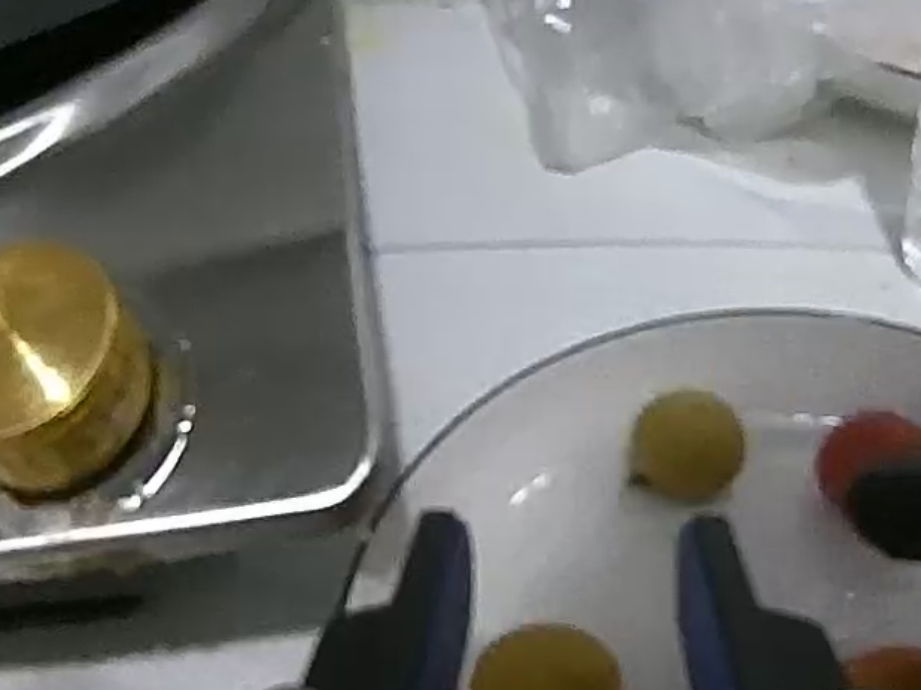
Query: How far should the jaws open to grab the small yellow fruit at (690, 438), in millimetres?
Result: 26 millimetres
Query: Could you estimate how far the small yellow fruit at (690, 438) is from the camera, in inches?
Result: 7.8 inches
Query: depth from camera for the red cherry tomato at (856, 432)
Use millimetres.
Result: 197 millimetres
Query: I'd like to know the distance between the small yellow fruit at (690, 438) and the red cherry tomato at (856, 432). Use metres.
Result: 0.038 metres
